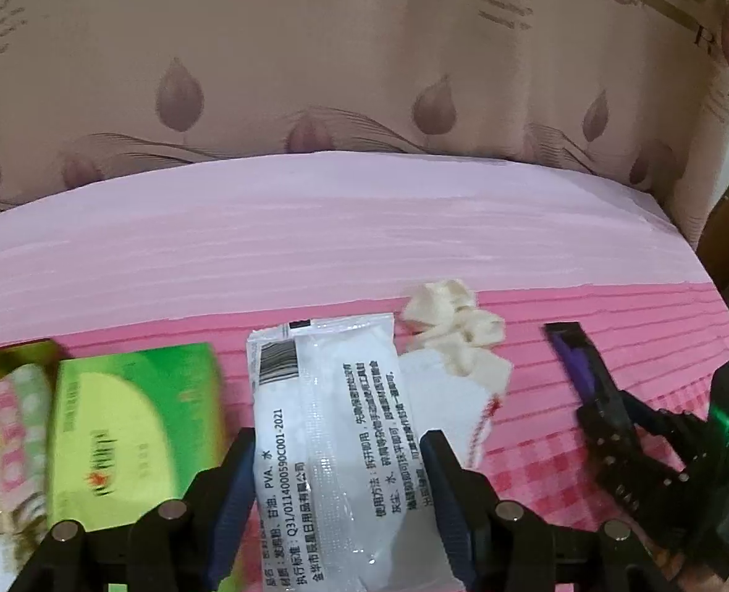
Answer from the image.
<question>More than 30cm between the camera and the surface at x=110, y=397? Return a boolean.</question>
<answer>False</answer>
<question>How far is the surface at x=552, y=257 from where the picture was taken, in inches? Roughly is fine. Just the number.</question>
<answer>14</answer>
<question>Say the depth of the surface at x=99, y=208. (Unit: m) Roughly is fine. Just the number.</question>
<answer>0.33</answer>
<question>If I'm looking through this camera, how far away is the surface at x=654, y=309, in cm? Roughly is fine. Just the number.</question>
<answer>35</answer>
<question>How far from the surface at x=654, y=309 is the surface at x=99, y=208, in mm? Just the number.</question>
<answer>635</answer>
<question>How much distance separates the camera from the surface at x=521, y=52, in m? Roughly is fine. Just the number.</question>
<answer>0.33</answer>
